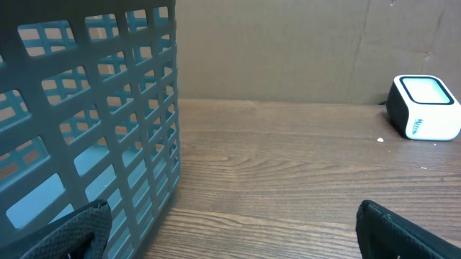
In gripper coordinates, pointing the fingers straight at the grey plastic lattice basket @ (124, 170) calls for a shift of 3.2 in to the left and 1.3 in down.
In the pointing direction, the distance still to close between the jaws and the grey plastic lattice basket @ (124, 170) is 3.0 in.
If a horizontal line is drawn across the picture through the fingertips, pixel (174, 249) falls below it.
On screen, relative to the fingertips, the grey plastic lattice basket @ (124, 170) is higher.
